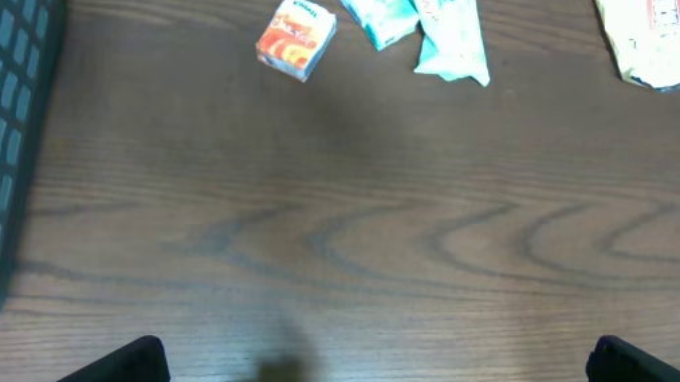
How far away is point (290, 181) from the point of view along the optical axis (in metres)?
0.420

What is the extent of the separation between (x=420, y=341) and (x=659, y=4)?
48.2 cm

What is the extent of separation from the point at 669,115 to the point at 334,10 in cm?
41.0

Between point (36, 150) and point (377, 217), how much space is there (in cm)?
30.9

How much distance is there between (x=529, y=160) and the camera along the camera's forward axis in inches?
17.85

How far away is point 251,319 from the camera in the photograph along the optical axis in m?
0.386

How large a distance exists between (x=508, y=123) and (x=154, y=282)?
38.2cm

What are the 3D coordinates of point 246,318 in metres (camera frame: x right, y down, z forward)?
(-0.082, 0.112, 0.386)

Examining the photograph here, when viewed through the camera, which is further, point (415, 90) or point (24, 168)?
point (415, 90)

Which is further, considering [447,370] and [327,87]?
[327,87]

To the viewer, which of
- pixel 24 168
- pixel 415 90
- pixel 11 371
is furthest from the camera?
pixel 415 90

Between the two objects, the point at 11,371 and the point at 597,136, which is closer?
the point at 11,371

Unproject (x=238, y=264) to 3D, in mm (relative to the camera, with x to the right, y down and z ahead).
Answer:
(-91, 67, 396)

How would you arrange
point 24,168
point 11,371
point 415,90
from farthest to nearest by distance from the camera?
point 415,90
point 24,168
point 11,371

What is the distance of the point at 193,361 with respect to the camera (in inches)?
14.68

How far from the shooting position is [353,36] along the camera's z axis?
0.466 m

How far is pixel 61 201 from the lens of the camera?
1.291 feet

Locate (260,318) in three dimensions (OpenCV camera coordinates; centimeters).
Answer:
(-6.9, 11.3, 38.7)

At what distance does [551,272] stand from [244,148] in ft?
1.082

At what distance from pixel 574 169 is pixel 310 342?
13.05 inches

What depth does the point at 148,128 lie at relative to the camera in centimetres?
41.8

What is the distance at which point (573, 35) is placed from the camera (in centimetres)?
50.0

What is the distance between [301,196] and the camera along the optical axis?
41.8cm
